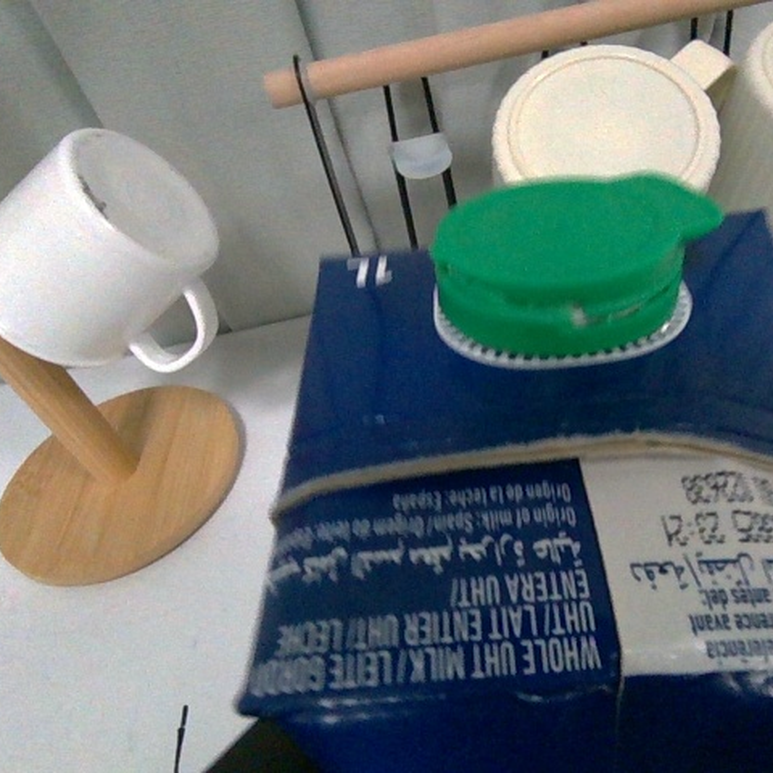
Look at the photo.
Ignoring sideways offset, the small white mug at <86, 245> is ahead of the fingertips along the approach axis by 139 mm.
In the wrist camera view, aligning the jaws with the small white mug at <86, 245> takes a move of 139 mm to the left and 5 mm up.
